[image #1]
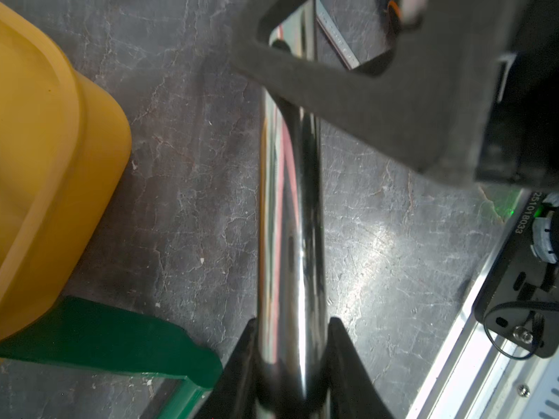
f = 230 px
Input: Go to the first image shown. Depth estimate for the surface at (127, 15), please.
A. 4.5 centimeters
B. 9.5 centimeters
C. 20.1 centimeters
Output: C. 20.1 centimeters
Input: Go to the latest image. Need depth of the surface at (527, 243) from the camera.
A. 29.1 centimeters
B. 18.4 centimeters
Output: B. 18.4 centimeters
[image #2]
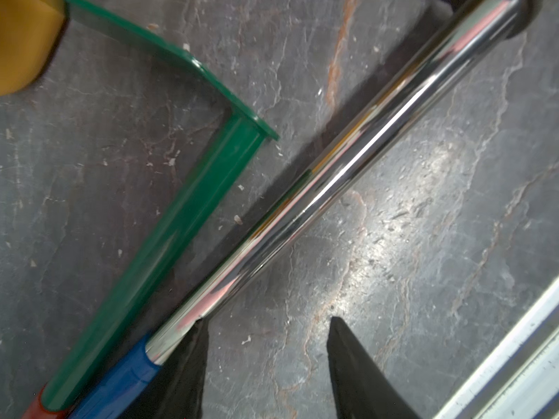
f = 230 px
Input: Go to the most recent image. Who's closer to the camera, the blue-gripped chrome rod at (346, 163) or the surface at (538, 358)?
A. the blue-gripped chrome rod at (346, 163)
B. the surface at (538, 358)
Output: A. the blue-gripped chrome rod at (346, 163)
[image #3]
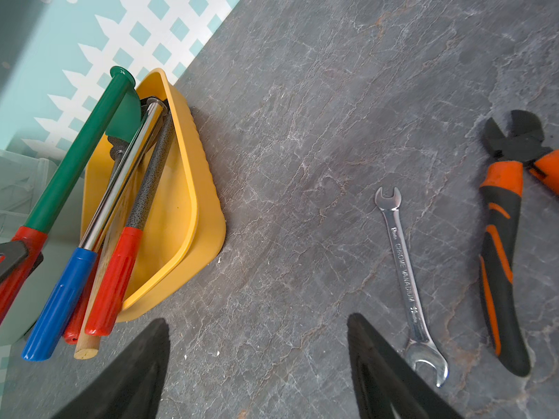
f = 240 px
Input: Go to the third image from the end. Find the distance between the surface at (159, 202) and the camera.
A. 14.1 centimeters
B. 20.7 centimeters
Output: B. 20.7 centimeters
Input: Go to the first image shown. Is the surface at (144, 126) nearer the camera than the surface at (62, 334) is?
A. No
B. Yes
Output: A. No
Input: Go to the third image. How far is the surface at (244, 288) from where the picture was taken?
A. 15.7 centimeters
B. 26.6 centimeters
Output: B. 26.6 centimeters
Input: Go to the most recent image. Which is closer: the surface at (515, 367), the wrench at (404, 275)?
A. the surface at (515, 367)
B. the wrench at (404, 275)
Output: A. the surface at (515, 367)
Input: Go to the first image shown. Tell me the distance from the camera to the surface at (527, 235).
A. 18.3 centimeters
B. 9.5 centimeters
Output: A. 18.3 centimeters
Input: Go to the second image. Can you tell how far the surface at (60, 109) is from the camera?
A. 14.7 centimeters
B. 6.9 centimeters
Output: A. 14.7 centimeters
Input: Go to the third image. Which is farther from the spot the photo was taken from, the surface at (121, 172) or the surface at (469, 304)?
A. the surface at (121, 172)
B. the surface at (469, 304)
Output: A. the surface at (121, 172)
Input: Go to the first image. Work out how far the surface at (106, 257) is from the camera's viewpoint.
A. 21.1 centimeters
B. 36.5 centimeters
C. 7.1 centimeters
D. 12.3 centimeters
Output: A. 21.1 centimeters
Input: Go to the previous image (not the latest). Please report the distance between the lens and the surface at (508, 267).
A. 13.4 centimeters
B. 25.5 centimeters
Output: A. 13.4 centimeters
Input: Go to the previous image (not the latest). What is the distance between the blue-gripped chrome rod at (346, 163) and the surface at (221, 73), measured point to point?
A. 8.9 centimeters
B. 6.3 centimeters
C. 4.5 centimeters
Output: A. 8.9 centimeters
